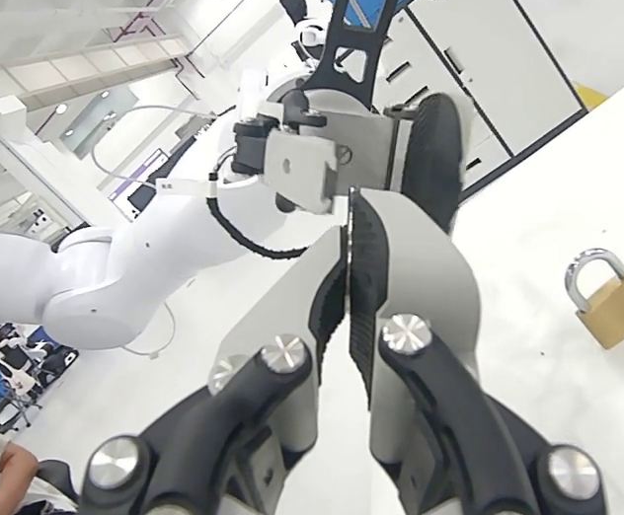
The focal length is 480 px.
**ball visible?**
No.

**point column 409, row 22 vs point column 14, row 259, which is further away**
Point column 409, row 22.

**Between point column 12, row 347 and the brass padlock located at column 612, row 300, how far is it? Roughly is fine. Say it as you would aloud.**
Five hundred eighty-nine centimetres.

